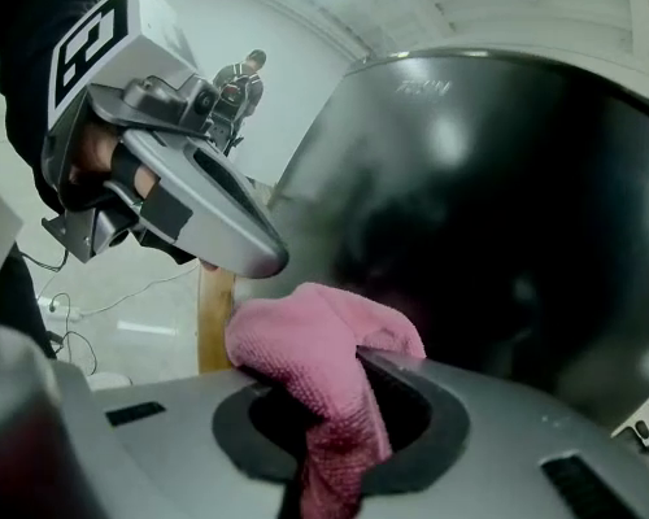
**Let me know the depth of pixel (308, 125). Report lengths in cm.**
280.1 cm

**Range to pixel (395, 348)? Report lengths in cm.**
10.1 cm

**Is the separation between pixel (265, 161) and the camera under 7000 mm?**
yes

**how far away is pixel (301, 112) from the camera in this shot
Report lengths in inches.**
103.2 in

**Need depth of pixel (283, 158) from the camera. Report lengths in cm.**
312.1 cm

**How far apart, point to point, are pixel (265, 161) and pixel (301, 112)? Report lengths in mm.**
1004 mm

